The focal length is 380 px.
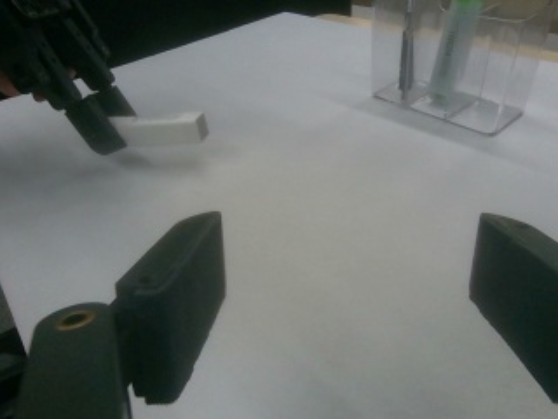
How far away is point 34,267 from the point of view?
245 millimetres

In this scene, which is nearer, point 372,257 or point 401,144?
point 372,257

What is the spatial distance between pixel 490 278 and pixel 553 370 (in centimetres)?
2.4

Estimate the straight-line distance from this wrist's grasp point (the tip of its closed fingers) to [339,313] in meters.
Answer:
0.089

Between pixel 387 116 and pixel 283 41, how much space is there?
26.2 centimetres

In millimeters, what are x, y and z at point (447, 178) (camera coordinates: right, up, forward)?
(118, 21, 255)

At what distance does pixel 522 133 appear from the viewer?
0.285 metres

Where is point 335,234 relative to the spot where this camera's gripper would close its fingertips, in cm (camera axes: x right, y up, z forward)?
(1.6, -0.9, 11.9)

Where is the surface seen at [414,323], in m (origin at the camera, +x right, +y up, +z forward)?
(0.065, -0.055, 0.176)

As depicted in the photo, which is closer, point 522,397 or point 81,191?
point 522,397

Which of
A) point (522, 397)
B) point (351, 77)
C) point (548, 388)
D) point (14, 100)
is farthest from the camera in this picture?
point (14, 100)

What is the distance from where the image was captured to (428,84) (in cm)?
30.6

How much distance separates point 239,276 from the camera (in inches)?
8.49

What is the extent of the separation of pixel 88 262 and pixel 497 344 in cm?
23.0

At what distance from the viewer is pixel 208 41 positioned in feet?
1.854

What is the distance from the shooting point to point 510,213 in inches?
8.69

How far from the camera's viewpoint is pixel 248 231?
243 millimetres

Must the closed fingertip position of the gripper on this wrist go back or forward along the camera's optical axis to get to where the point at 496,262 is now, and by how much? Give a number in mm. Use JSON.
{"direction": "back", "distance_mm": 26}

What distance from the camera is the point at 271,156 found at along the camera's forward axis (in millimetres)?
308

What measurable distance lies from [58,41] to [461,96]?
307mm

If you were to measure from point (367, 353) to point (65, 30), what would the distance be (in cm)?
29.9

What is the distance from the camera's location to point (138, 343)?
6.9cm

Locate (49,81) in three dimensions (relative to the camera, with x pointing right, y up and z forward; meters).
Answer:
(-0.151, 0.085, 0.264)

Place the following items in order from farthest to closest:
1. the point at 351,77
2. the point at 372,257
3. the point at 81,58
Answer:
1. the point at 351,77
2. the point at 81,58
3. the point at 372,257

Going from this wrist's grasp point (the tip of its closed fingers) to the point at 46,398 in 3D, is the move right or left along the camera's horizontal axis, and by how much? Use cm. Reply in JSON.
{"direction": "left", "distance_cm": 4.8}

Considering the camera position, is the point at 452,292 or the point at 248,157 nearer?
the point at 452,292
